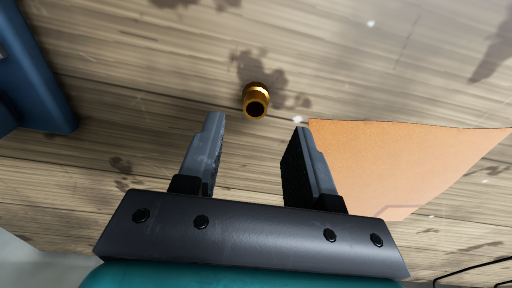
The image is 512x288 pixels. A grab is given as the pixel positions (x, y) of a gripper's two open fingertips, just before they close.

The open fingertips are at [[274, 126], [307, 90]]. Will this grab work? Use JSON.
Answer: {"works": false, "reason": "misses"}

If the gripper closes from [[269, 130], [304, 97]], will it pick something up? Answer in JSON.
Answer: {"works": false, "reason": "misses"}

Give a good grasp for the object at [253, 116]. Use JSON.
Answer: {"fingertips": [[231, 94], [282, 96]]}

